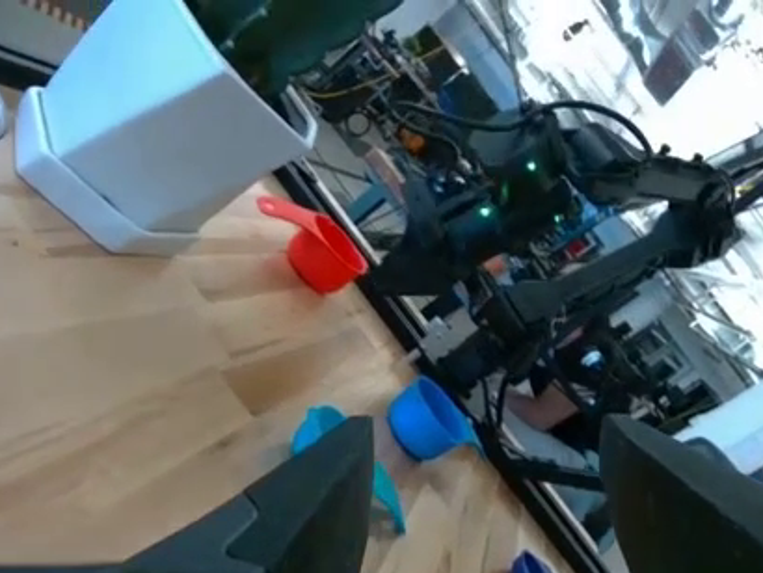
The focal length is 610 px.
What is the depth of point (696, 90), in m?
4.205
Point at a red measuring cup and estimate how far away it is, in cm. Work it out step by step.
Position in the image: (326, 257)
Edge pixels: (280, 198), (345, 284)
Size in the image = √((345 − 280)² + (284 − 198)²) = 108 px
Actual size ≈ 10.8 cm
Depth = focal length × actual size / size in the image = 610 × 10.8 / 108 = 61.0 cm
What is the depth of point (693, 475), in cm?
8.0
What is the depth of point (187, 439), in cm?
33.4
